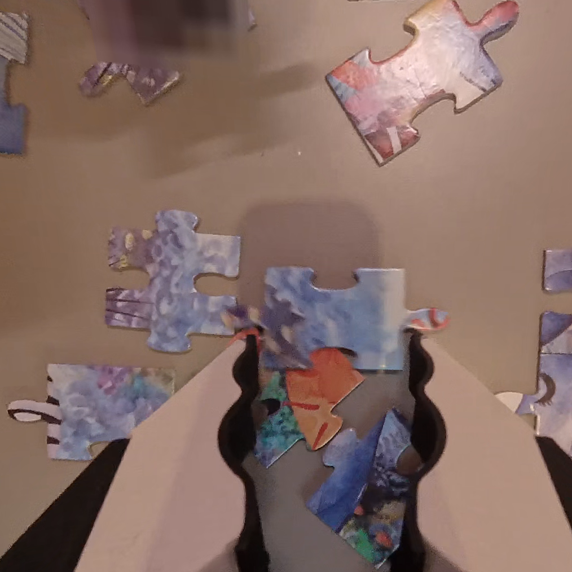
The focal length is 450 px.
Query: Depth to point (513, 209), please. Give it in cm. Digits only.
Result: 15.1
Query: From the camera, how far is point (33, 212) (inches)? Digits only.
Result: 7.1
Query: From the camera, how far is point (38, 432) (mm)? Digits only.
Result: 169
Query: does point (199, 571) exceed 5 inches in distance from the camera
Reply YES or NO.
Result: NO
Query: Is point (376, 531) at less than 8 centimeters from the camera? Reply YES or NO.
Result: NO
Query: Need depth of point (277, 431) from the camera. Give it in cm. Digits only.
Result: 15.3
